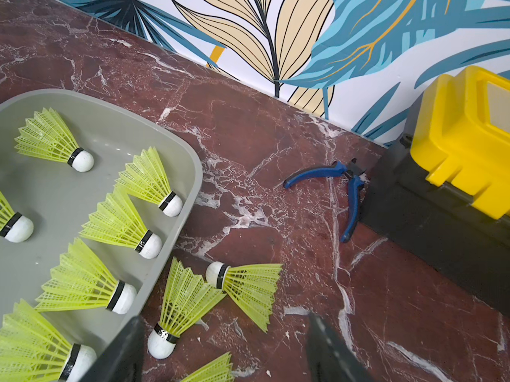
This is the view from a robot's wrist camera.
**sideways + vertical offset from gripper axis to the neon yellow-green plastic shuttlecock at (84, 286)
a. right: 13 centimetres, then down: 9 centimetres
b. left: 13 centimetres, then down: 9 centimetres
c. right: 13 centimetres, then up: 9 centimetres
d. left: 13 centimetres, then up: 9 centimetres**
b

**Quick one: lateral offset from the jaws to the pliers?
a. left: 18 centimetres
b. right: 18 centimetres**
b

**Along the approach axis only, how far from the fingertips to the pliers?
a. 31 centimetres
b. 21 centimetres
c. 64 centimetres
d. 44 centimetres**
a

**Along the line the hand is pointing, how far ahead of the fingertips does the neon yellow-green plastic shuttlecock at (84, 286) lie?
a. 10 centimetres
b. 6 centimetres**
a

